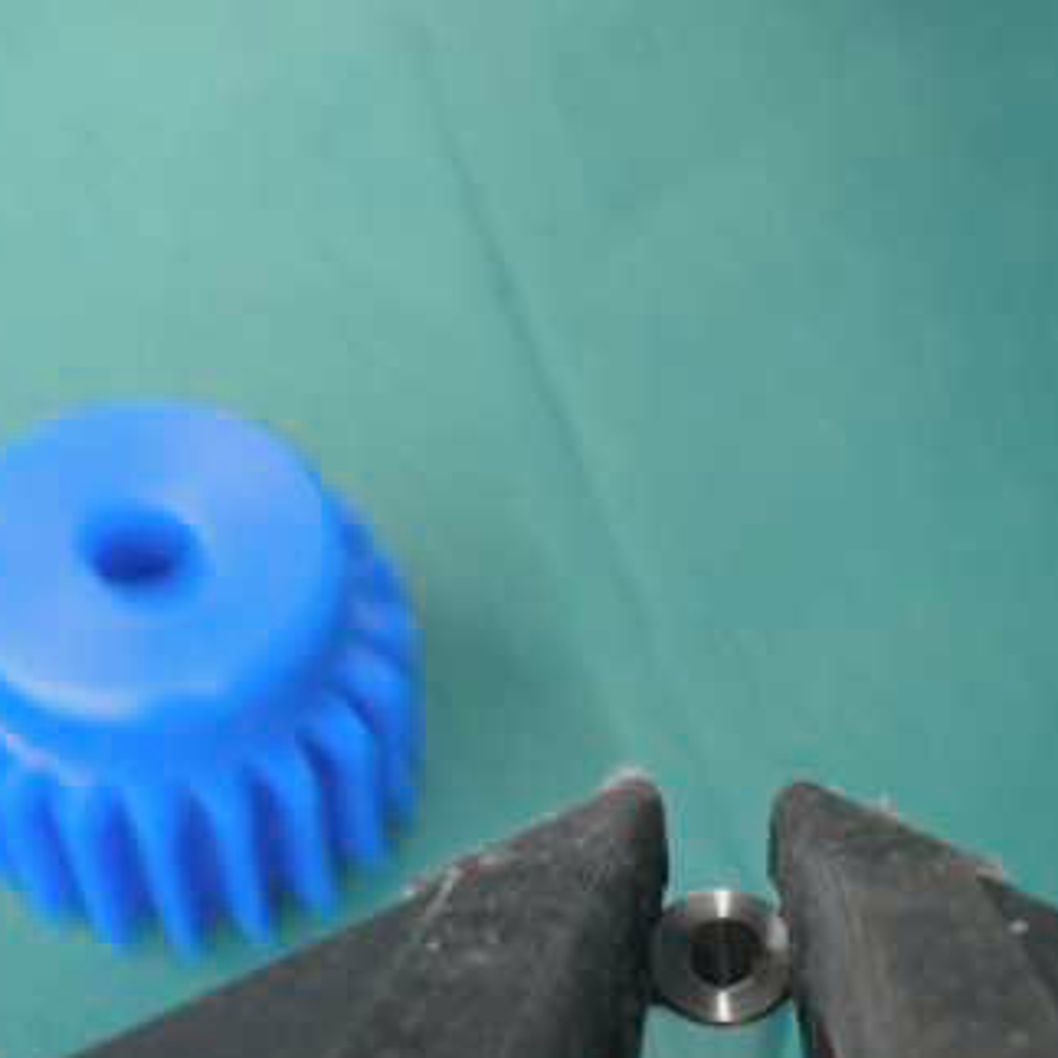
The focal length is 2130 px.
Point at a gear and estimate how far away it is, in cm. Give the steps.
Pixel: (162, 637)
Edge pixels: (39, 431), (283, 895)
Span in pixels = sqrt((283 - 39)^2 + (895 - 431)^2) = 524 px
Physical span ≈ 6.8 cm
Distance from the camera = focal length * physical span / span in pixels = 2130 * 6.8 / 524 = 27.6 cm
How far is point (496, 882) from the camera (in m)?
0.12
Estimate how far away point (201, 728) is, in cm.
25.8
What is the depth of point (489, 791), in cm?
30.2
